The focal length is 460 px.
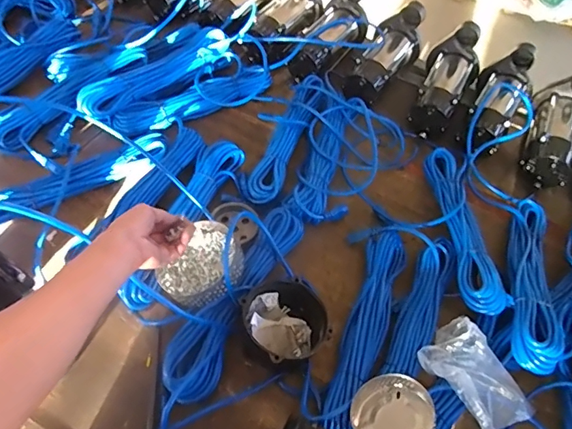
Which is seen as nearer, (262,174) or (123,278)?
(123,278)

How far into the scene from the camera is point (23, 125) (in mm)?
912

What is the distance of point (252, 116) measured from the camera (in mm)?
1030

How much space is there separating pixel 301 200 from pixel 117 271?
0.396 meters

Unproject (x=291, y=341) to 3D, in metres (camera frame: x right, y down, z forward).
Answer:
(0.009, 0.197, 0.706)

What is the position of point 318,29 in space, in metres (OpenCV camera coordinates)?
(0.077, -0.438, 1.089)

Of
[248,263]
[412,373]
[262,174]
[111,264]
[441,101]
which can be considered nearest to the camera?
[111,264]

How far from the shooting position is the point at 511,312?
0.736 m

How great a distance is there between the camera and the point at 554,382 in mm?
704

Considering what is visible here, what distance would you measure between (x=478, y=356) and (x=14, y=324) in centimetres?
60.9

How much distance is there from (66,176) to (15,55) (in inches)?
15.99

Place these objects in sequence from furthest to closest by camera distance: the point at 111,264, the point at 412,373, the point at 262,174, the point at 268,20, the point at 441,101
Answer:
1. the point at 268,20
2. the point at 441,101
3. the point at 262,174
4. the point at 412,373
5. the point at 111,264

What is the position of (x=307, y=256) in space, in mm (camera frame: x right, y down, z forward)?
(38, 74, 793)

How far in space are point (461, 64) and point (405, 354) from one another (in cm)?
71.7

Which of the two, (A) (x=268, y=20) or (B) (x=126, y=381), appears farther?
(A) (x=268, y=20)

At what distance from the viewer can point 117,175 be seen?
0.874 m

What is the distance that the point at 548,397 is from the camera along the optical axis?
2.292 ft

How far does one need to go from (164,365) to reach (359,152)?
0.591m

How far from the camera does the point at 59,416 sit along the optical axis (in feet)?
2.125

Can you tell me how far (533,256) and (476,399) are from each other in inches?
11.64

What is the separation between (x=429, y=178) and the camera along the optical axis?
91.4 cm

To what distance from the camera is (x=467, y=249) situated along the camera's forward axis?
0.771 metres

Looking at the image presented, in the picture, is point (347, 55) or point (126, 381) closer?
point (126, 381)
